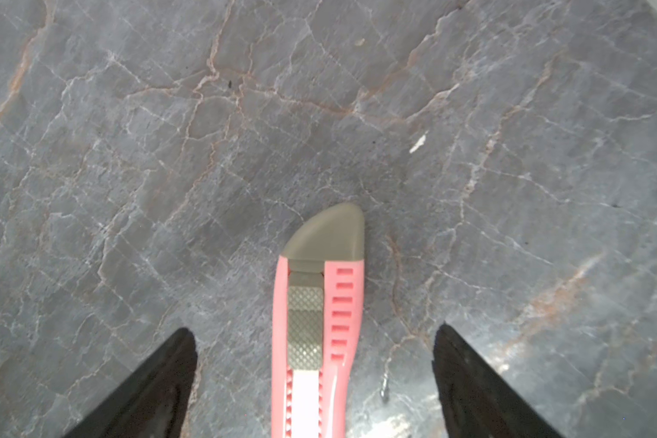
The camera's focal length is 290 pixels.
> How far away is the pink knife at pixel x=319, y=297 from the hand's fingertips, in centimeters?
The gap is 1.8 cm.
